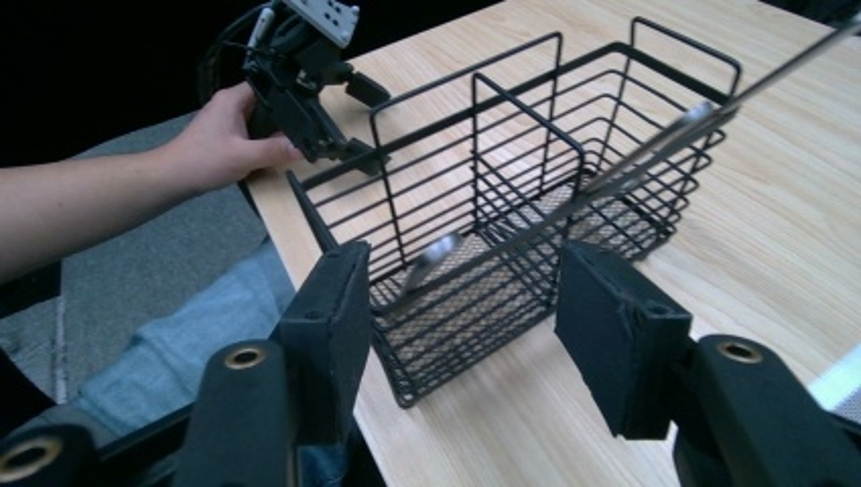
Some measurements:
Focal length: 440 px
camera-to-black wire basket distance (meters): 0.42
